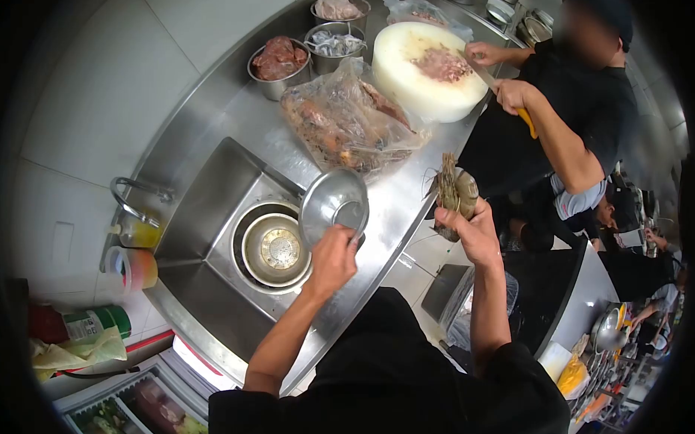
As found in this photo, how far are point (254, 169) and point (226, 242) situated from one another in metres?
0.33

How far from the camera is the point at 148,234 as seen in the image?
472 millimetres

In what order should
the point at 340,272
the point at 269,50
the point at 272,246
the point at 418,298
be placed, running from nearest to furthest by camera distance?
the point at 340,272 → the point at 269,50 → the point at 272,246 → the point at 418,298

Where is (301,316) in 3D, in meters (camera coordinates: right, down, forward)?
(-0.078, 0.172, 0.362)

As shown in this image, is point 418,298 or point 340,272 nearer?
point 340,272

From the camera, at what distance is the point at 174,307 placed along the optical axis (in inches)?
19.47

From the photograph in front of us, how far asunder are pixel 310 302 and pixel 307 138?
1.085 ft

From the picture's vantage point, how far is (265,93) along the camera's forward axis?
1.879ft

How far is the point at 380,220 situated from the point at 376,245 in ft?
0.20

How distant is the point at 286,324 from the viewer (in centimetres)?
35.7

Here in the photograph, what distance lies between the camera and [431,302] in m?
1.17

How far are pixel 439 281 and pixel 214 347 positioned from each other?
113.1cm

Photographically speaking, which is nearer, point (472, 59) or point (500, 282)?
point (500, 282)

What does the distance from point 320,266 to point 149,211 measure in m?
0.52

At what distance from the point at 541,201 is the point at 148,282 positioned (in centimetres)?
167.3

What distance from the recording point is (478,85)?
1.615ft

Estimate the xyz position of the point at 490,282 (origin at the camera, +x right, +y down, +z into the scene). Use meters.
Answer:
(0.203, 0.095, 0.272)

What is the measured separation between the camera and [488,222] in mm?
264

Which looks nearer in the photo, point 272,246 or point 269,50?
point 269,50

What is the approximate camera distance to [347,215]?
0.51 meters

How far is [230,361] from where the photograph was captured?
1.600 feet

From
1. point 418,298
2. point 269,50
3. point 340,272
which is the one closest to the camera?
point 340,272

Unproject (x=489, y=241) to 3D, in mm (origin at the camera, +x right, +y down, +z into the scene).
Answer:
(183, 33, 253)
